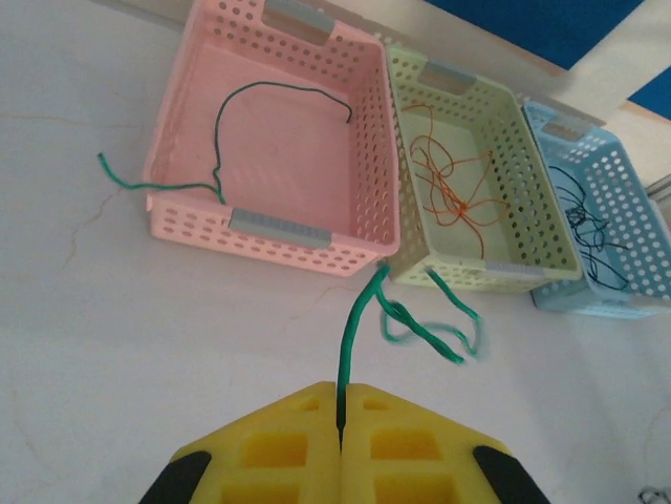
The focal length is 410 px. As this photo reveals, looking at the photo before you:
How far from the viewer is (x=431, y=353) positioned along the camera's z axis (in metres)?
0.419

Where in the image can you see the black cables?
(587, 225)

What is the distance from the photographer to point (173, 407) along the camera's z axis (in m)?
0.303

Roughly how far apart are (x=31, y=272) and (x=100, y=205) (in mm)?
74

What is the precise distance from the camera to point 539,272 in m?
0.417

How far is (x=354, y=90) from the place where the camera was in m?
0.522

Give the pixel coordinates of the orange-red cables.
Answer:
(456, 193)

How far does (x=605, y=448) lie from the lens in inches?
18.05

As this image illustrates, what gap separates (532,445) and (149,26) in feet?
2.004

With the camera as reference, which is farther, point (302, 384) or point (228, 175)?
point (228, 175)

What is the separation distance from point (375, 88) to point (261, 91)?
13.3 cm

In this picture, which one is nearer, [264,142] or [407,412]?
[407,412]

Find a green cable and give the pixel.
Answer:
(355, 316)

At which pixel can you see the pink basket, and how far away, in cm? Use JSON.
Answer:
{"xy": [346, 253], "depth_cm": 36.0}

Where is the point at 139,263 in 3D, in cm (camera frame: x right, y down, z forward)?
(-16.2, 1.0, 33.9)

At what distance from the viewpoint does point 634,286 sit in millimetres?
587

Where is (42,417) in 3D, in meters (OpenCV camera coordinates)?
(-0.193, 0.109, 0.269)

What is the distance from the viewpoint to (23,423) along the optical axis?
0.264 meters

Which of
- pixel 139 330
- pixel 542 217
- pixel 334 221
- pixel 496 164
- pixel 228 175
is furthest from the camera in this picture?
pixel 496 164

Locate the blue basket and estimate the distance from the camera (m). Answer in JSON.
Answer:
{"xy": [587, 299], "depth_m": 0.475}

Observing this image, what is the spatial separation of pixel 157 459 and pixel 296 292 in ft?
0.562

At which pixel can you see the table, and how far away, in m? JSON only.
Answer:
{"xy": [127, 348], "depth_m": 0.308}

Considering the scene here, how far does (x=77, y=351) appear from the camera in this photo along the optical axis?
293 millimetres
